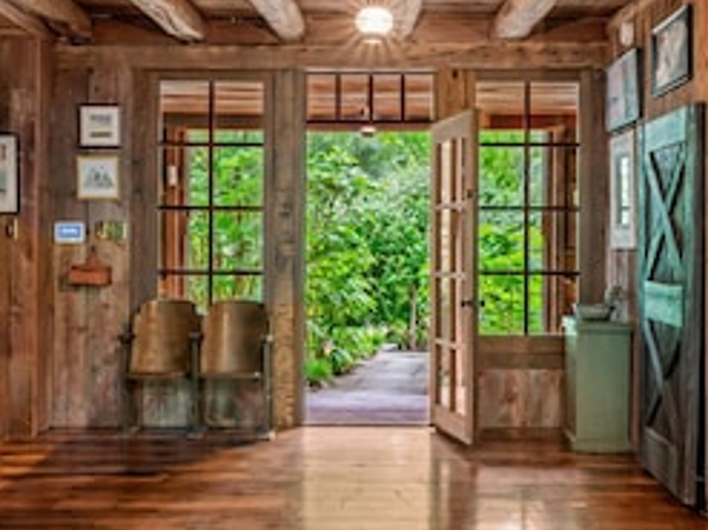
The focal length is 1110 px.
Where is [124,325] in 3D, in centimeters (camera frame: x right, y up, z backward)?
(-150, -39, -729)

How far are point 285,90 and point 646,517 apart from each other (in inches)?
147

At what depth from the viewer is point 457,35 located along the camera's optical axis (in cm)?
730

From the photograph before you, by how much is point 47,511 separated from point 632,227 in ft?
12.1

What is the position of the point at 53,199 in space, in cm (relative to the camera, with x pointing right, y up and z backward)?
(-197, 43, -727)

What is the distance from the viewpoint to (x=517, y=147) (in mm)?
7483

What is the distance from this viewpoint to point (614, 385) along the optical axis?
6644mm

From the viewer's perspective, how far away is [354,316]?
11501 mm

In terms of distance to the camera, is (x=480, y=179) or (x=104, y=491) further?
(x=480, y=179)

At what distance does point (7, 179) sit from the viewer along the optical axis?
7.03 metres

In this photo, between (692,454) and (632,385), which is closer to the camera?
(692,454)

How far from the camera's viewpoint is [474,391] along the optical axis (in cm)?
654

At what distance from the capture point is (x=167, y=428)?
723cm

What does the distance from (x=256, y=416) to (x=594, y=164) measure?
280 centimetres

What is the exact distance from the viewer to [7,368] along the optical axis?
23.1 ft

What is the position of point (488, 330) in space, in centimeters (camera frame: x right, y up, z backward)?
(91, -44, -742)

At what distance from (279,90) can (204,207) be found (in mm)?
929

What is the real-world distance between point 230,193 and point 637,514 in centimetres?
355

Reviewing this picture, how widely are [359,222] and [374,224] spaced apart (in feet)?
0.63

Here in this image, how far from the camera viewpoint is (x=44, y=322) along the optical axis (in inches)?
282

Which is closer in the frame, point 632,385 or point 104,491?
point 104,491
